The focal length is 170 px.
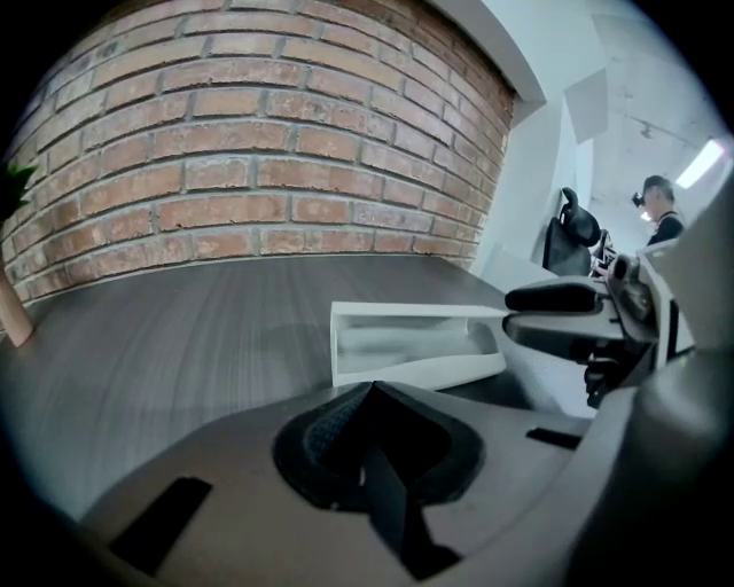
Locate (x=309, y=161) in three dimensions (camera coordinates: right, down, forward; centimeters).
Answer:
(-10.1, -22.4, 24.0)

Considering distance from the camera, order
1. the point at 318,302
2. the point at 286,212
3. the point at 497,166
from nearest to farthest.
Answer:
the point at 318,302 < the point at 286,212 < the point at 497,166

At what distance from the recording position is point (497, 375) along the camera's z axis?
0.457 ft

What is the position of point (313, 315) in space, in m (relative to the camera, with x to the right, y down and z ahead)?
(-0.059, 0.023, 0.178)

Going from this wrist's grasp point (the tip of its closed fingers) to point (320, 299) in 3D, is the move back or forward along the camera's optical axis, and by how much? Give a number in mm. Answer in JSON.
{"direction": "forward", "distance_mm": 97}

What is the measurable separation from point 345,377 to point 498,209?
71.8cm

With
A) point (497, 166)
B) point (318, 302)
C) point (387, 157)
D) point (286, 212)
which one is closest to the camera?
point (318, 302)

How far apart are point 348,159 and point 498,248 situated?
16.21 inches

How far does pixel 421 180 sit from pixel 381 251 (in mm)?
196

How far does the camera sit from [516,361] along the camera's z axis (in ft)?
0.517

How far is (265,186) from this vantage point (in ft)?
0.755

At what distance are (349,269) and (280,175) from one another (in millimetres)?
198

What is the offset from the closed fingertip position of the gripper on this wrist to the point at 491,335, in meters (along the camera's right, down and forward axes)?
(0.113, -0.013, 0.039)

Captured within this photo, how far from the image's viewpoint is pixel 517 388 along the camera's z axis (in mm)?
127

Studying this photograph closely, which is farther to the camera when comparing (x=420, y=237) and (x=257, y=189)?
(x=420, y=237)

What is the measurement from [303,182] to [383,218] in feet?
0.594

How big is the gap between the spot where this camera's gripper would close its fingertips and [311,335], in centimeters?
7.7

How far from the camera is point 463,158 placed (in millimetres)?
368

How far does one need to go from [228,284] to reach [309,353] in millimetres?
164

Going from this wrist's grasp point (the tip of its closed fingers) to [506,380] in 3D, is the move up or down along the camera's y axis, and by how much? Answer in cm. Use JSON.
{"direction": "down", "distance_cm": 3.2}

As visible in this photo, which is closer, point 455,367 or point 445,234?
point 455,367

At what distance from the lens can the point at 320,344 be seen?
0.479ft

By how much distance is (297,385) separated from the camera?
109mm

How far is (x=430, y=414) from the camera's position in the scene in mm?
62

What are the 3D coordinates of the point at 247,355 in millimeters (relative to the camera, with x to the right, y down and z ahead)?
(-98, 50, 119)

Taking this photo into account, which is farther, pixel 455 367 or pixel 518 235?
pixel 518 235

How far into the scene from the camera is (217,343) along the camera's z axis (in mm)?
120
